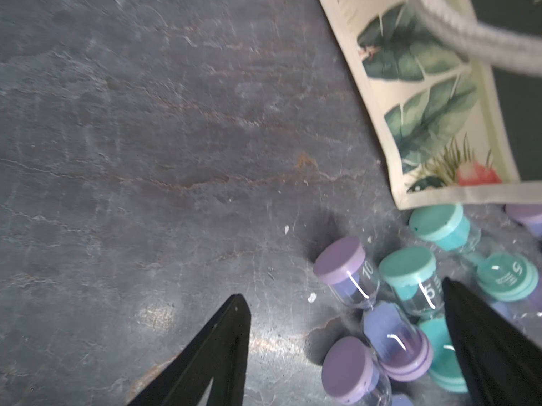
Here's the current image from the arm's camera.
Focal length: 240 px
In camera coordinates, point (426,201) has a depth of 0.22 m.
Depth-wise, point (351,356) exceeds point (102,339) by 0.05 m.
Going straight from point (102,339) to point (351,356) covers 0.18 m.
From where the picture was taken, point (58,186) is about 0.15 m away.
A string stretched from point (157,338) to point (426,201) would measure 0.24 m.
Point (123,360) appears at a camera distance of 0.16 m.
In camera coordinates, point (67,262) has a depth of 0.15 m.
